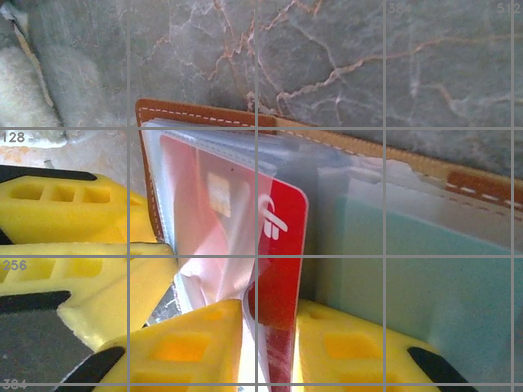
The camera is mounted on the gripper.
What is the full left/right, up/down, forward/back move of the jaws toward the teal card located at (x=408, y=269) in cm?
Approximately 2.8 cm to the right, 3.1 cm up and 1.9 cm back.
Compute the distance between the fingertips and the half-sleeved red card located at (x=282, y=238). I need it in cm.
About 3.5 cm from the half-sleeved red card located at (x=282, y=238).
